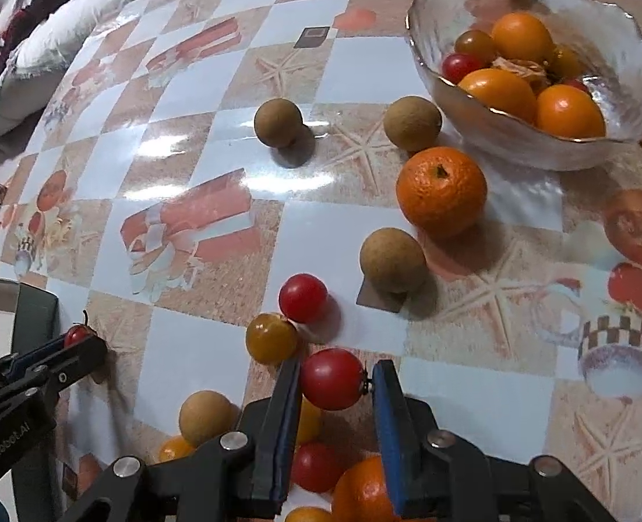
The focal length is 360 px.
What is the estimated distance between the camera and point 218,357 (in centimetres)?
16.2

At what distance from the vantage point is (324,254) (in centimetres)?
16.2

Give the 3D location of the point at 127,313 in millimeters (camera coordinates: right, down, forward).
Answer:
(-113, 29, 186)

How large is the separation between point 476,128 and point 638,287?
10.4cm

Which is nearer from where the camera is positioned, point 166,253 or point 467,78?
point 467,78

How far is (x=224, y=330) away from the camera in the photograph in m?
0.165

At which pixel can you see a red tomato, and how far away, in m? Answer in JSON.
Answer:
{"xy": [303, 297], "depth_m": 0.141}

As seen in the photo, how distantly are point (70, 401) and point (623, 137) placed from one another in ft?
1.189

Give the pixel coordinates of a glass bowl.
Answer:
[630, 119]

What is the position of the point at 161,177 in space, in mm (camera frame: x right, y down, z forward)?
(-101, -54, 209)

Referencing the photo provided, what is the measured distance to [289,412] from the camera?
86mm

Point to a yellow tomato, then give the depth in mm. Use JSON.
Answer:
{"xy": [271, 338], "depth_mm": 139}

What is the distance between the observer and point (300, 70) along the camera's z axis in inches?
8.04

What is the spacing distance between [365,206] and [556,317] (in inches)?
3.88

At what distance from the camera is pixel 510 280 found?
0.135 meters

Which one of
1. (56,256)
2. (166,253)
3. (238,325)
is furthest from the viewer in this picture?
(56,256)

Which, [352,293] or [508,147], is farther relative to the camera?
[352,293]

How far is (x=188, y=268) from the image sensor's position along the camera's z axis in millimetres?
181

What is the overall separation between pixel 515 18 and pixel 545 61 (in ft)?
0.093

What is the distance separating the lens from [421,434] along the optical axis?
75 mm
